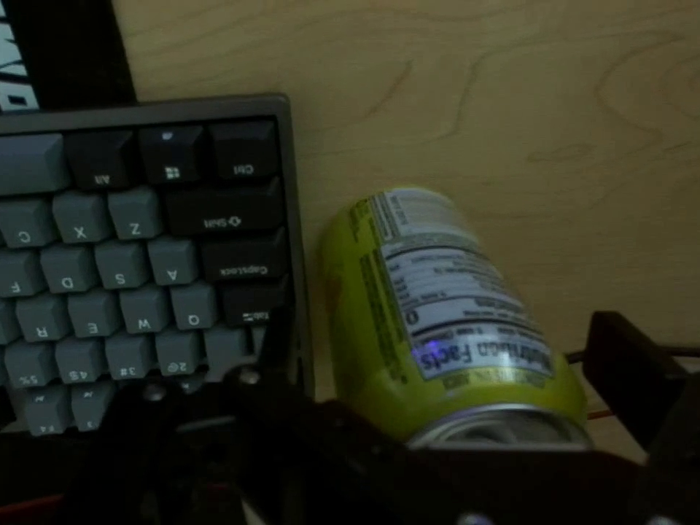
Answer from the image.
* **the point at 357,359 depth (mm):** 155
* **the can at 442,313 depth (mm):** 147
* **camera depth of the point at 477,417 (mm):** 124
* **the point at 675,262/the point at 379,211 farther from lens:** point at 675,262
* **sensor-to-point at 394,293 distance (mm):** 162
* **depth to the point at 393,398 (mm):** 136
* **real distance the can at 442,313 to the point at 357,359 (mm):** 29
